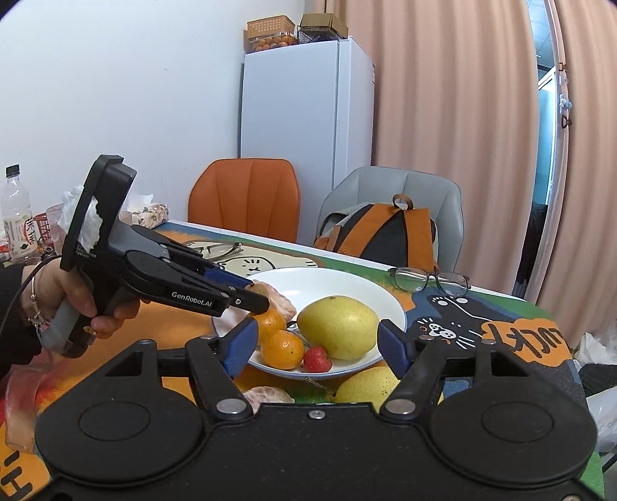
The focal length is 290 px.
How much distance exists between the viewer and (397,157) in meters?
1.445

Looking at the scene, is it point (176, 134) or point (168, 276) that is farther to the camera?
point (176, 134)

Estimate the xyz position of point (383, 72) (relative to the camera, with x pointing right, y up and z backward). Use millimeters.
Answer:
(363, 984, -1304)

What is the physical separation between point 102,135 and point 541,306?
217.1 centimetres

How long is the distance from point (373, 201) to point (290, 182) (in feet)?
1.242

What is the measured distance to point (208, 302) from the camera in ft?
0.667

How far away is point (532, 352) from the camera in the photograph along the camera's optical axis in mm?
273

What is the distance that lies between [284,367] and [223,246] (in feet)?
1.229

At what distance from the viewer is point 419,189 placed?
852 mm

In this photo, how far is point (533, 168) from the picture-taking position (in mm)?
1087

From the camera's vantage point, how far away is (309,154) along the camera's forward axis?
1157 millimetres

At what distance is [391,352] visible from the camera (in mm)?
111

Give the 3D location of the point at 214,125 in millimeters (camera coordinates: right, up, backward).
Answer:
(-460, 577, -1144)

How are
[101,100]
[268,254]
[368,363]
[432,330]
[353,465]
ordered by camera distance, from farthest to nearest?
[101,100] → [268,254] → [432,330] → [368,363] → [353,465]

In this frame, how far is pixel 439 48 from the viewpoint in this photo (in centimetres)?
114.4

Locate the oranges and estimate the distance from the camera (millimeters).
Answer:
[282,349], 242 millimeters

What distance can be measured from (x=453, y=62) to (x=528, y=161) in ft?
2.112

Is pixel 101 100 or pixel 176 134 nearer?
pixel 101 100
